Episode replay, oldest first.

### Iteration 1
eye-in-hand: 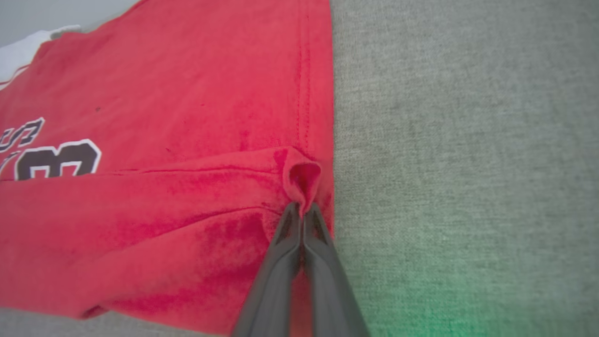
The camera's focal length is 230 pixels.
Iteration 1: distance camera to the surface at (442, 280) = 81 mm

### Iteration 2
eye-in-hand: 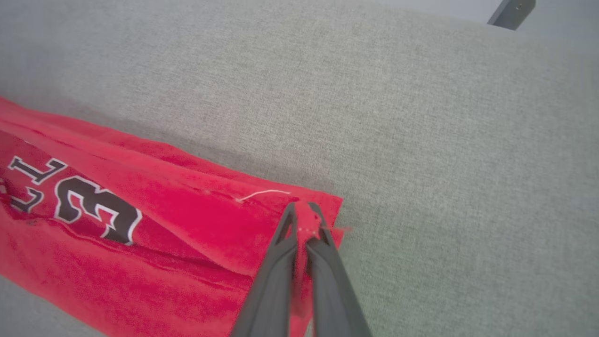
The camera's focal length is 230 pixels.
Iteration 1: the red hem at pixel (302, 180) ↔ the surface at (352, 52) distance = 76 mm
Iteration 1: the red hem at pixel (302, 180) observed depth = 99 mm
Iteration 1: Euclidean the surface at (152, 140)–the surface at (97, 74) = 102 mm
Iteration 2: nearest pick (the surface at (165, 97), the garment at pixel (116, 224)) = The garment at pixel (116, 224)
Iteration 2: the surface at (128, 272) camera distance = 155 mm
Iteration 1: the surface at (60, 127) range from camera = 159 mm
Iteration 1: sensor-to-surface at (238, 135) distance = 117 mm
